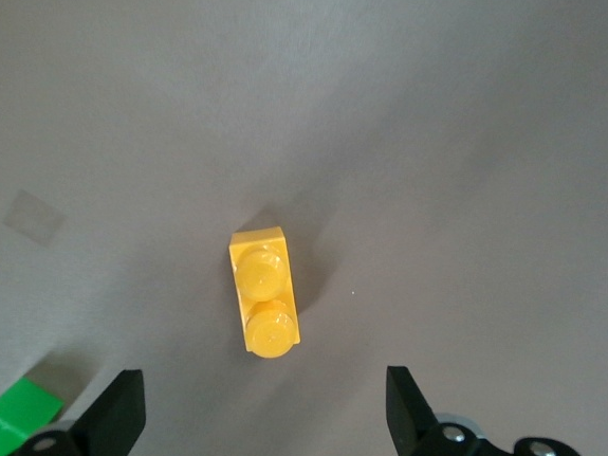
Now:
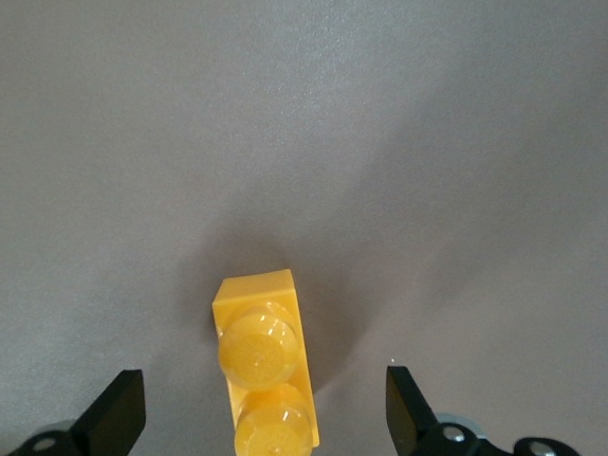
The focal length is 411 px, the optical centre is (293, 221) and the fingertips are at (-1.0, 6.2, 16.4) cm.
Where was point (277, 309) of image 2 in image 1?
[273, 250]
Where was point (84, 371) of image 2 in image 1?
[131, 299]
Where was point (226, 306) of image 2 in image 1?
[238, 248]
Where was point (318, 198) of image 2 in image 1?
[301, 175]
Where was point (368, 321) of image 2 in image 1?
[336, 264]
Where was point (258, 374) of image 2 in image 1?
[261, 289]
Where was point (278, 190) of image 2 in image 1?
[272, 170]
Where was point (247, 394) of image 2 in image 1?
[252, 305]
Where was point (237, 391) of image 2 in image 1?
[245, 303]
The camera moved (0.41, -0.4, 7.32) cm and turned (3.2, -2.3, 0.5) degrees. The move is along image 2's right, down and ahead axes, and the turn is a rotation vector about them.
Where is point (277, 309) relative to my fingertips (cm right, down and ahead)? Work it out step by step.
In image 1: (273, 250)
Lens distortion: small
Without the rotation = (273, 250) rotated by (-3.2, 2.3, -0.5) degrees = (290, 273)
Parallax in y = 273 - 309 = -36 px
Pixels from centre = 273 - 221 = 52 px
Depth = (focal length * move down - pixels from centre * move ahead) / parallax = (411 * (-0.4) - 52 * 7.32) / (-36) = (-164.4 - 380.64) / (-36) = -545.04 / (-36) = 15.1 cm
Right of the camera = (x - centre x) * depth / focal length = (277 - 293) * 15.1 / 411 = -0.6 cm
Down from the camera = (y - centre y) * depth / focal length = (309 - 221) * 15.1 / 411 = 3.2 cm
From the fingertips = (right, down, depth) - fingertips = (-0.6, 3.2, 15.1) - (-1.0, 6.2, 16.4) = (0.4, -3.0, -1.3) cm
Between the fingers? no
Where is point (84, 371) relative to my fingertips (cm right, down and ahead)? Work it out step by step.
In image 1: (131, 299)
Lens distortion: small
Without the rotation = (131, 299) rotated by (-3.2, 2.3, -0.5) degrees = (149, 323)
Parallax in x = 149 - 84 = 65 px
Pixels from centre = 149 - 293 = -144 px
Depth = (focal length * move right - pixels from centre * move ahead) / parallax = (411 * 0.41 - (-144) * 7.32) / 65 = (168.51 - (-1054.08)) / 65 = 1222.59 / 65 = 18.8 cm
Right of the camera: about -9.7 cm
Down from the camera: about 7.0 cm
From the fingertips = (right, down, depth) - fingertips = (-9.7, 7.0, 18.8) - (-1.0, 6.2, 16.4) = (-8.7, 0.8, 2.4) cm
Between the fingers? no
